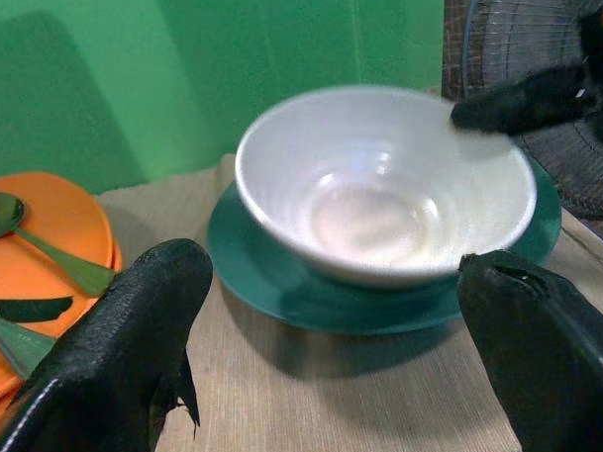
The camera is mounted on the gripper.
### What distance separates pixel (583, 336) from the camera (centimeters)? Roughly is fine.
Looking through the camera, pixel (583, 336) is about 6 cm away.

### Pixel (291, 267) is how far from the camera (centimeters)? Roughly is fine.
The distance between the lens and pixel (291, 267) is 25 cm.

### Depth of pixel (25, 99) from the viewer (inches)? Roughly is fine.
The z-distance from the camera to pixel (25, 99) is 15 in.

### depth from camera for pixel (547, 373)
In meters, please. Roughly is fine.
The distance from the camera to pixel (547, 373) is 0.07 m.

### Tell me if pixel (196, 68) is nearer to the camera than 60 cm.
Yes.

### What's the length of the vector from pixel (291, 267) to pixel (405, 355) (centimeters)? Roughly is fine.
Taking depth into account, pixel (291, 267) and pixel (405, 355) are 9 cm apart.

